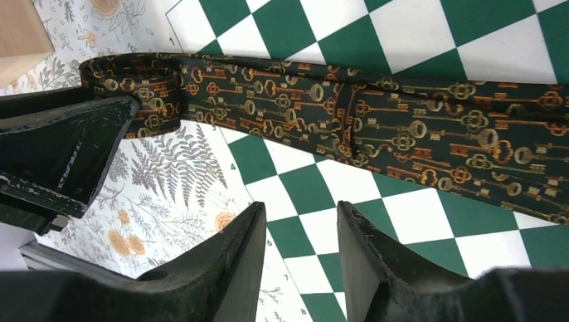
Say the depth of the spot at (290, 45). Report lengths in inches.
Roughly 9 inches
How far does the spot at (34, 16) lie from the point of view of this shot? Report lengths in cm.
Roughly 37 centimetres
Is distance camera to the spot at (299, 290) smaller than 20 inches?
Yep
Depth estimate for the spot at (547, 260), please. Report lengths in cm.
Roughly 20 centimetres
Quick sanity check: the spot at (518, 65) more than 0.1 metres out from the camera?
Yep
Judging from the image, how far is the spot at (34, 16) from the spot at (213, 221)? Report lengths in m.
Roughly 0.28 metres
